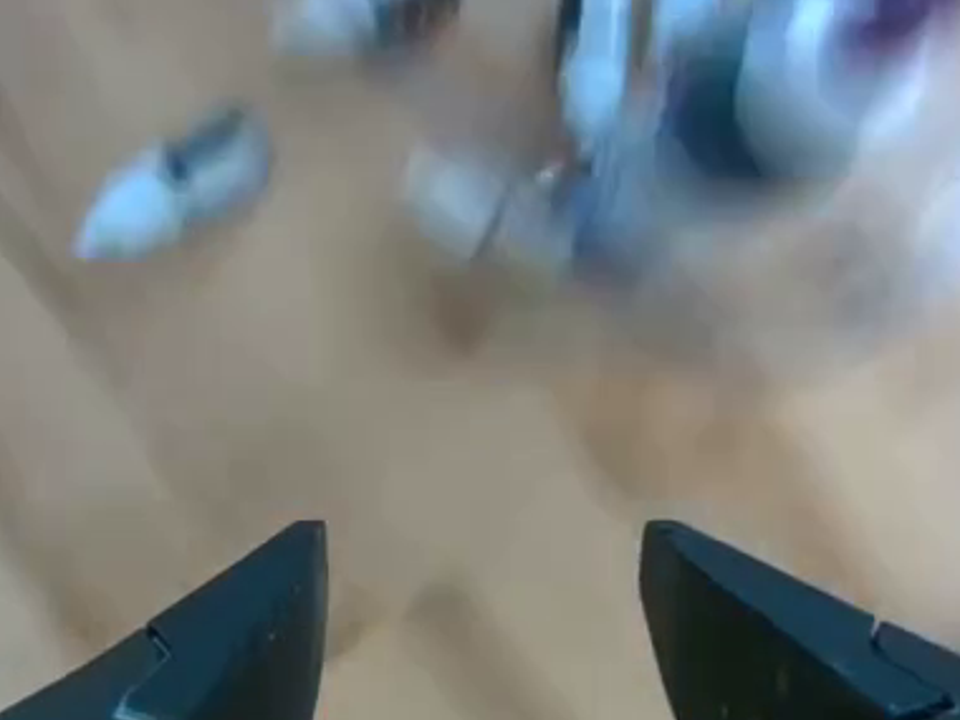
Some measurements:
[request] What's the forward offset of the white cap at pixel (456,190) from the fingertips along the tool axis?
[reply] About 12.2 cm along the axis.
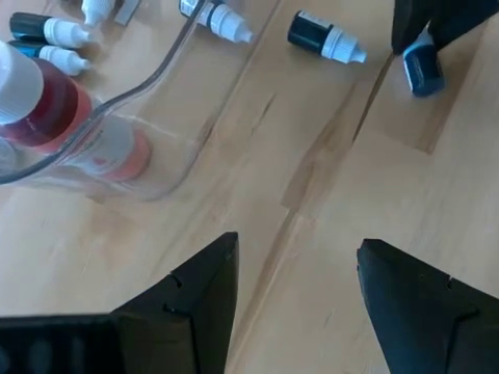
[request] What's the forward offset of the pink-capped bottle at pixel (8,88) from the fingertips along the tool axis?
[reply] About 2.0 cm along the axis.
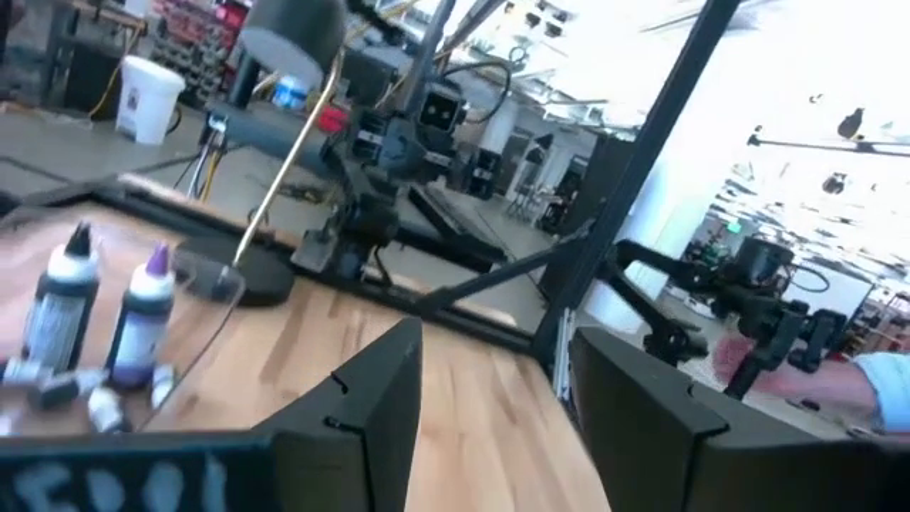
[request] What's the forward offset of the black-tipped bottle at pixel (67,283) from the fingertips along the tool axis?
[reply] About 20.2 cm along the axis.
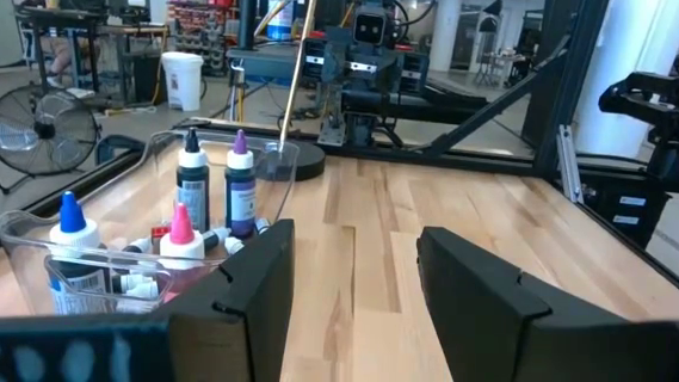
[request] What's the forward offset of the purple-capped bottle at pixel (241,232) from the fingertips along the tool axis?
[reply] About 22.0 cm along the axis.
